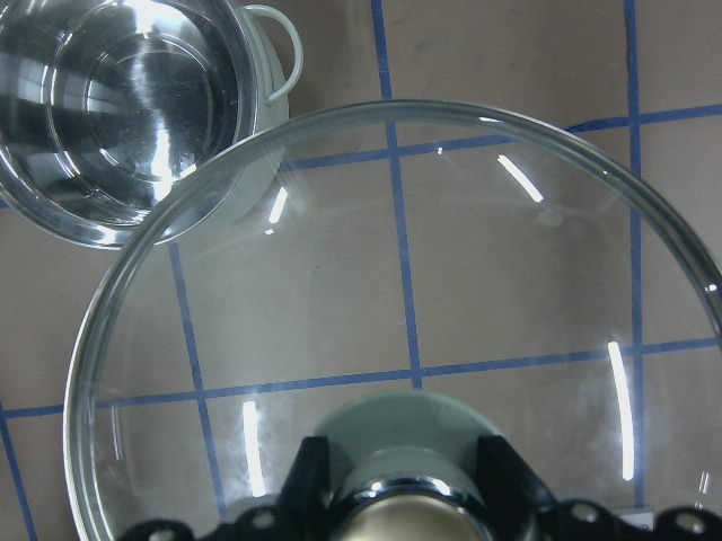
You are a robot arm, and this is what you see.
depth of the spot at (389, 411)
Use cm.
15.0 cm.
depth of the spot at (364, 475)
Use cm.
13.2 cm.
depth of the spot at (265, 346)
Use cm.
55.3 cm.
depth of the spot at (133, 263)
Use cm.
20.2 cm.
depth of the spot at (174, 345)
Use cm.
55.6 cm.
